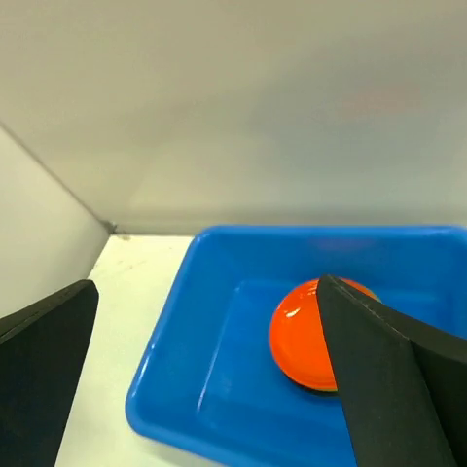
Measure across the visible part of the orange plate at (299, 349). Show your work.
Real size ≈ 13.2 cm
Opposite edges: (290, 292), (307, 387)
Size in the image = √((307 − 290)² + (387 − 292)²) = 97 px
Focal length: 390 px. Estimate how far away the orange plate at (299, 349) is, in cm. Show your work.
Distance = focal length × real size / size in the image = 390 × 13.2 / 97 = 53.1 cm
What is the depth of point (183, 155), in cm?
64.0
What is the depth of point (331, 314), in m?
0.132
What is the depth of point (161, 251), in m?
0.817
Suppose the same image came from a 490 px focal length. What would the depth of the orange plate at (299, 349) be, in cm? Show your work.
Distance = focal length × real size / size in the image = 490 × 13.2 / 97 = 66.7 cm
